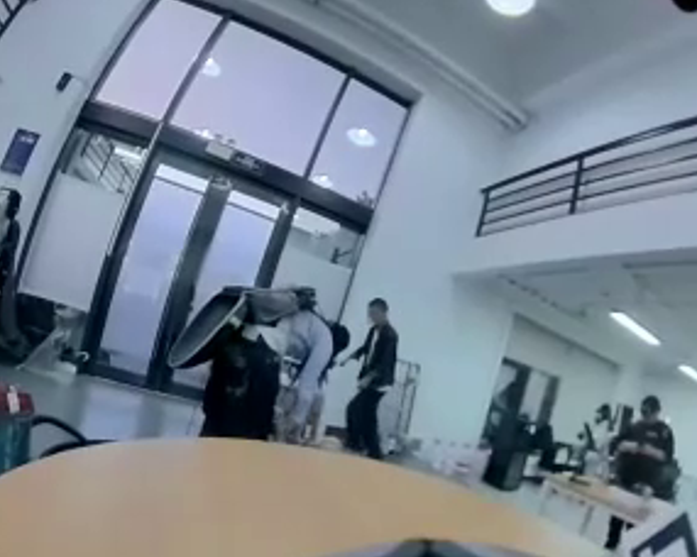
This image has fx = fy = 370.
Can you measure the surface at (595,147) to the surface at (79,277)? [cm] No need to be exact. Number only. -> 457
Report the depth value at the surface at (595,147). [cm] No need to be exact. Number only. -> 274
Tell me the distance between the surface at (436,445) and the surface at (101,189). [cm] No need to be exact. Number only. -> 404
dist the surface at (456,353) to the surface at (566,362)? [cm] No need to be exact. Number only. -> 166
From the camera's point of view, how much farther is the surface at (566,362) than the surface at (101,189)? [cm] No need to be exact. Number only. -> 86
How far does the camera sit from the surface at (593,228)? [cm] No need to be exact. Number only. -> 246
